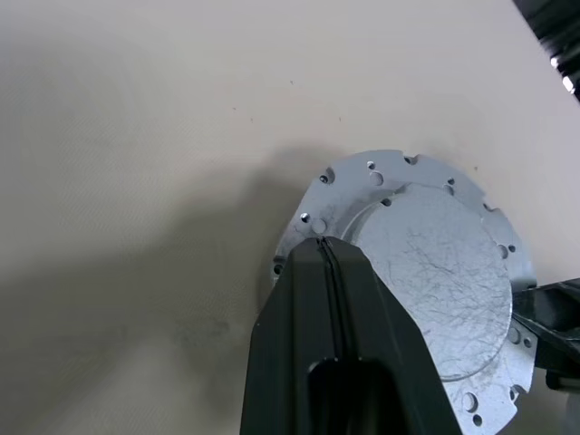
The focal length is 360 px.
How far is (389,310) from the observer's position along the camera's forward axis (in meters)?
0.066

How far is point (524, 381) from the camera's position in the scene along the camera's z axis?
0.360 feet

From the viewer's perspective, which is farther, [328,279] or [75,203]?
[75,203]

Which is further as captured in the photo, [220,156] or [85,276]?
[220,156]

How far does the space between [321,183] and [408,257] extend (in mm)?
35

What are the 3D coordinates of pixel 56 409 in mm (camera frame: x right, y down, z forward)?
(-61, 49, 93)

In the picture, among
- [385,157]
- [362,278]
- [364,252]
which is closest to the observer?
[362,278]

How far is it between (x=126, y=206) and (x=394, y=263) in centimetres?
8.8

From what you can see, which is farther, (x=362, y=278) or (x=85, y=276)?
(x=85, y=276)

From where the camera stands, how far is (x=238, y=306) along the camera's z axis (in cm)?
12.7

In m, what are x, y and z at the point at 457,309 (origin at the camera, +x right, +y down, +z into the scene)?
(0.049, 0.026, 0.105)

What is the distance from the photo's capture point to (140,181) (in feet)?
0.411

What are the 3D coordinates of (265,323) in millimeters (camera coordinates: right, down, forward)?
(-5, 19, 67)

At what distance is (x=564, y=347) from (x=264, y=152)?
5.27 inches

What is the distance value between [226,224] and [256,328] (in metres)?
0.074

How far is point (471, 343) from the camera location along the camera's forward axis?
10.3cm

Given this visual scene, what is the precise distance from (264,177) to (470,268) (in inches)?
3.40

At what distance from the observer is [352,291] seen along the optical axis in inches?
2.66

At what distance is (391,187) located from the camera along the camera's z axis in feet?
0.394

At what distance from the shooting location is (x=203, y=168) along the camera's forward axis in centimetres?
14.0

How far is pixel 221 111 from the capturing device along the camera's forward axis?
0.154 metres

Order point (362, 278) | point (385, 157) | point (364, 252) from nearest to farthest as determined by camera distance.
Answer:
point (362, 278), point (364, 252), point (385, 157)
